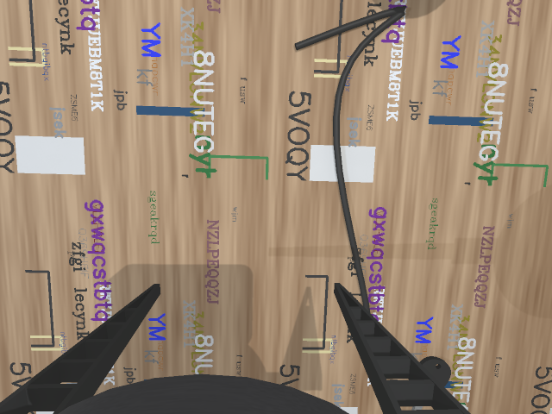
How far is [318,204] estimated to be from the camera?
0.722ft

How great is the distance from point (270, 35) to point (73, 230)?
0.175 m

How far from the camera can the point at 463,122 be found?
0.215 metres

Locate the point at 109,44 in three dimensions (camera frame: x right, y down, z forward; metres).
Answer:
(-0.100, -0.098, 0.202)

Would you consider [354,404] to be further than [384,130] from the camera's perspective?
Yes

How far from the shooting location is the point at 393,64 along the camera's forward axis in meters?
0.209

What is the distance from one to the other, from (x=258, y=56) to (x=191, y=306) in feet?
0.549

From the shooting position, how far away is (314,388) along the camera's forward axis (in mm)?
238

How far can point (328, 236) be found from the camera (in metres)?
0.223

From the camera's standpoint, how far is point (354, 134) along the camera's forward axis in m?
0.214

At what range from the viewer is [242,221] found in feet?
0.721

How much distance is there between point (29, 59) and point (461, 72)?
0.867 feet

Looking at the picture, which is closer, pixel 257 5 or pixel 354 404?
pixel 257 5

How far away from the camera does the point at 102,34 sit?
202 mm

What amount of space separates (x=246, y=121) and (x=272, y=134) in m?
0.018

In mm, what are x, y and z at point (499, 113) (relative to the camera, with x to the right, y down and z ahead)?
(143, -60, 215)
